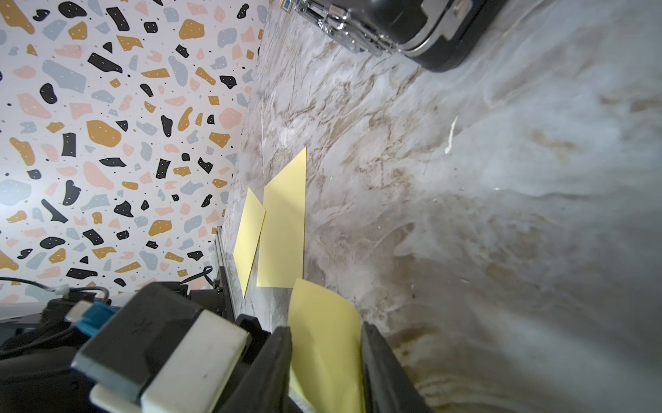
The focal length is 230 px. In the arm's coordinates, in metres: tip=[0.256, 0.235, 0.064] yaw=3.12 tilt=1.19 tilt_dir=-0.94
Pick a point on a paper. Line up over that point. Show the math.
Paper: at (281, 245)
Spot straight below the gripper: (328, 337)
Offset right in the picture: about -0.177 m
Offset up in the picture: about 0.071 m
Picture right, in the arm's axes = (cos(yaw), sin(yaw)) = (cos(3.12), sin(3.12)) = (-1.000, 0.022)
Picture up, in the arm's axes = (-sin(yaw), cos(yaw)) = (-0.022, -1.000)
Move = offset right * picture right + offset up * picture up = -0.177 * (-1.000, 0.022) + 0.071 * (-0.022, -1.000) = (0.175, -0.075) m
New position = tip + move = (0.256, 0.235) + (0.175, -0.075) = (0.431, 0.160) m
Length of the move = sqrt(0.175^2 + (-0.075)^2) = 0.190 m
Already lined up (within 0.02 m)? 0.190 >= 0.02, so no
